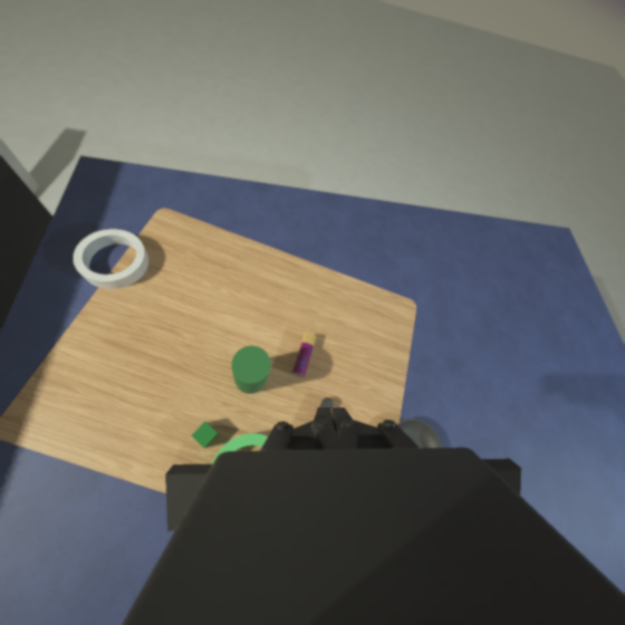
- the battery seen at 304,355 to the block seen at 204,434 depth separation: 0.074 m
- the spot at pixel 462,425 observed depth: 0.490 m
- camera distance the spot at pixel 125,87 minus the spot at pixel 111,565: 1.629 m
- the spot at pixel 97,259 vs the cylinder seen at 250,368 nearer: the cylinder seen at 250,368
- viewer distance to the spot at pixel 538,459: 0.492 m
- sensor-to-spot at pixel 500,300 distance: 0.619 m
